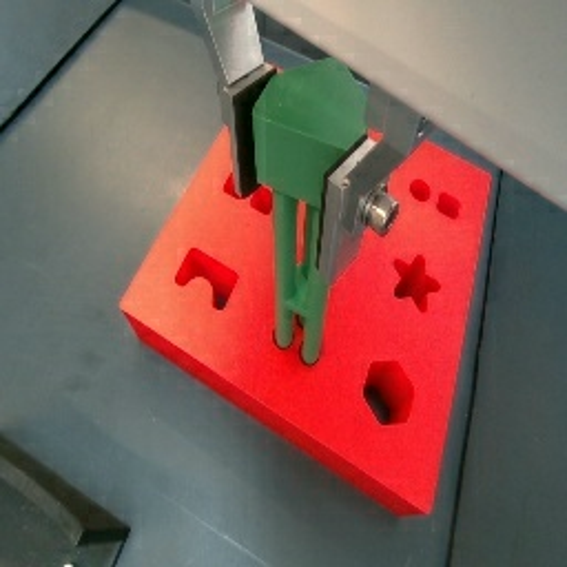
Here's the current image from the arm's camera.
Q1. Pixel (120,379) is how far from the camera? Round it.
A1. Roughly 28 cm.

